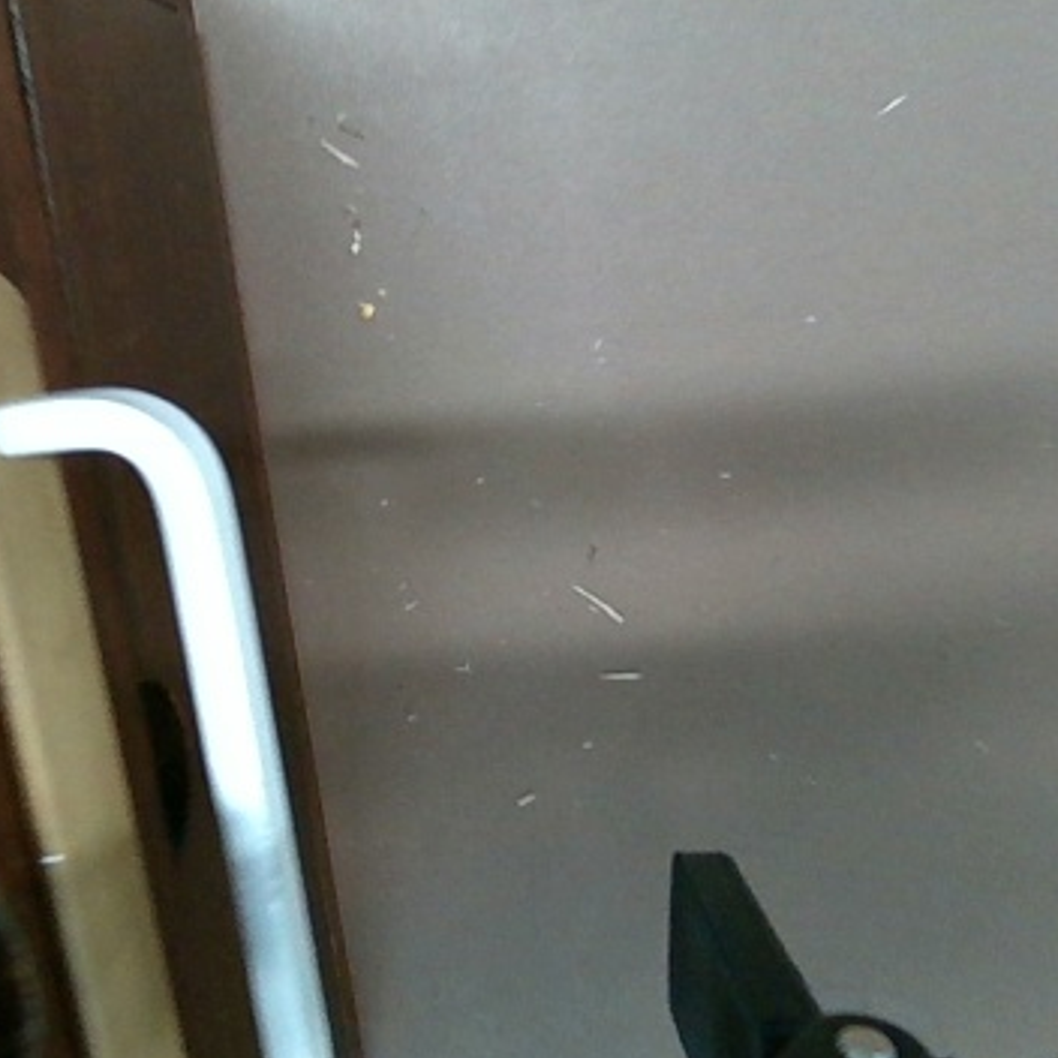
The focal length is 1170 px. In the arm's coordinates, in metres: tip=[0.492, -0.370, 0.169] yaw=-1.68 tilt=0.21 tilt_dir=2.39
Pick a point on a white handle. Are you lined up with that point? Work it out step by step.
White handle: pixel (226, 722)
Where the gripper would land: (439, 526)
Offset right in the picture ≈ -0.019 m
Offset up in the picture ≈ 0.017 m (measured in the arm's xy plane; from this camera angle, the point appears below the landing spot)
Picture right, in the arm's axes = (cos(yaw), sin(yaw)) = (cos(-1.68), sin(-1.68)) = (-0.109, -0.994)
Picture up, in the arm's axes = (-sin(yaw), cos(yaw)) = (0.994, -0.109)
Move = offset right · picture right + offset up · picture up = -0.019 · (-0.109, -0.994) + 0.017 · (0.994, -0.109) = (0.019, 0.017) m
New position = tip + move = (0.492, -0.370) + (0.019, 0.017) = (0.511, -0.353) m
Length of the move = √(0.019² + 0.017²) = 0.025 m
Lined up (within 0.02 m)? 0.025 ≥ 0.02, so no
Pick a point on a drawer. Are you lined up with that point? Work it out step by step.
Drawer: pixel (106, 482)
Where the gripper would land: (439, 526)
Offset right in the picture ≈ -0.050 m
Offset up in the picture ≈ 0.045 m
Picture right, in the arm's axes = (cos(yaw), sin(yaw)) = (cos(-1.68), sin(-1.68)) = (-0.109, -0.994)
Picture up, in the arm's axes = (-sin(yaw), cos(yaw)) = (0.994, -0.109)
Move = offset right · picture right + offset up · picture up = -0.050 · (-0.109, -0.994) + 0.045 · (0.994, -0.109) = (0.050, 0.045) m
New position = tip + move = (0.492, -0.370) + (0.050, 0.045) = (0.542, -0.325) m
Length of the move = √(0.050² + 0.045²) = 0.067 m
Lined up (within 0.02 m)? 0.067 ≥ 0.02, so no
